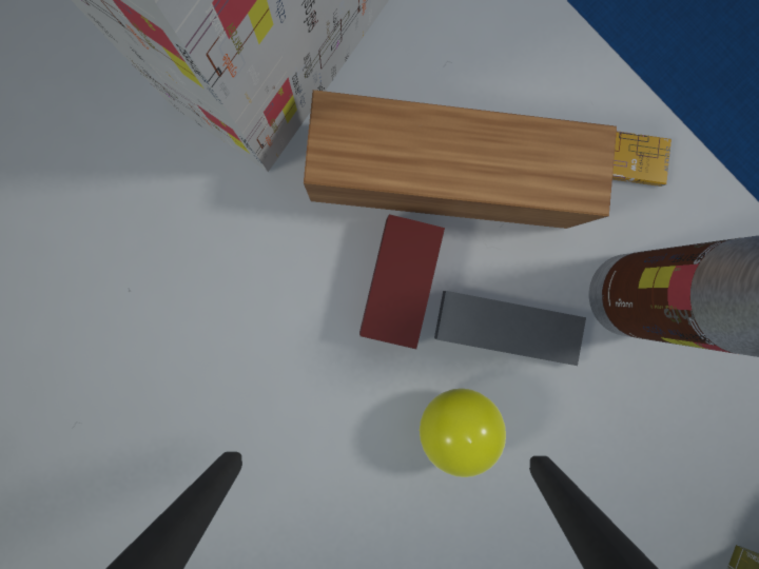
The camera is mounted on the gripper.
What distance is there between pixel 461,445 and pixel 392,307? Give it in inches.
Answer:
2.9
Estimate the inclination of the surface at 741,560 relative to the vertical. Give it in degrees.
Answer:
0
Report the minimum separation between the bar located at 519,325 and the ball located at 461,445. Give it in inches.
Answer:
0.9
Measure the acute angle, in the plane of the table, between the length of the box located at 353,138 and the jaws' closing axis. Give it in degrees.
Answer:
5
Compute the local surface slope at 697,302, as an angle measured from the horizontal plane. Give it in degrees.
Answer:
90
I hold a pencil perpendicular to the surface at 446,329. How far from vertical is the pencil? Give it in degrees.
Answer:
0
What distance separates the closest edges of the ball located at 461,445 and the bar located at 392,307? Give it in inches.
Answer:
1.0
